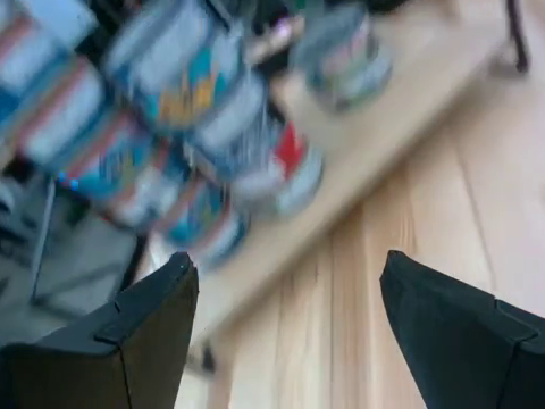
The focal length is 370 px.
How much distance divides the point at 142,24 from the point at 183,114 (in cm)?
6.3

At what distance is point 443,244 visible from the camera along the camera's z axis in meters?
0.29

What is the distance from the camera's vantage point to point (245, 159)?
29.5cm

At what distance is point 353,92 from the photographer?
0.36 metres

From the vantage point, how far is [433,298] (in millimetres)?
80

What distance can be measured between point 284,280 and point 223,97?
0.612 feet

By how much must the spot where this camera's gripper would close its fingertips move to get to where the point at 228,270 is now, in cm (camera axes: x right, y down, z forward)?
(-4.7, 4.3, 23.9)

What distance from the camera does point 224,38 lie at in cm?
26.1

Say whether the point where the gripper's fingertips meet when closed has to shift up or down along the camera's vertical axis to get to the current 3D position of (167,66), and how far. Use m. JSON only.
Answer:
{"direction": "up", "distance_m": 0.112}

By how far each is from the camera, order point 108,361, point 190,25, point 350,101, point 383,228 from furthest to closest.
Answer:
1. point 350,101
2. point 383,228
3. point 190,25
4. point 108,361

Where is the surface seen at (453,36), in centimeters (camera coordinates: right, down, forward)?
(16.8, -15.6, 34.9)

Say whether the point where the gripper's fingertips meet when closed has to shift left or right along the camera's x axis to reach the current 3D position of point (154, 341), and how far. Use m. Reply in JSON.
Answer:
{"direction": "left", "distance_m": 0.028}

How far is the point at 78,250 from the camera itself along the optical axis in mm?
2877

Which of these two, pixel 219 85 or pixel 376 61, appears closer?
pixel 219 85

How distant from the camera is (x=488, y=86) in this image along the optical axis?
351 mm

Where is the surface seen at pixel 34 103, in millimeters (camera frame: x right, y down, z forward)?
(-155, -66, 230)

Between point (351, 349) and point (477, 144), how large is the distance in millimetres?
202

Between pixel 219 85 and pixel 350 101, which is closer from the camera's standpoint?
pixel 219 85

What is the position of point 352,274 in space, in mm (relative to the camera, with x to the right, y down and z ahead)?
(68, 60, 319)

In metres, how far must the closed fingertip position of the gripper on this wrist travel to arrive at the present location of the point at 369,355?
0.20

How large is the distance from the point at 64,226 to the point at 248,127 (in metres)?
3.62

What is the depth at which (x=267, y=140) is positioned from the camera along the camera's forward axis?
0.961 feet

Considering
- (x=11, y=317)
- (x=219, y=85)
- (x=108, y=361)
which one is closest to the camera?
(x=108, y=361)

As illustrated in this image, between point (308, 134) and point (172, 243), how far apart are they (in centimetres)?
18.6

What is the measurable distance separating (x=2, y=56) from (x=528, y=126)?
1.254 feet

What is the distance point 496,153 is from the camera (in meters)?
0.31

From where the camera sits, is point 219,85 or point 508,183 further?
point 508,183
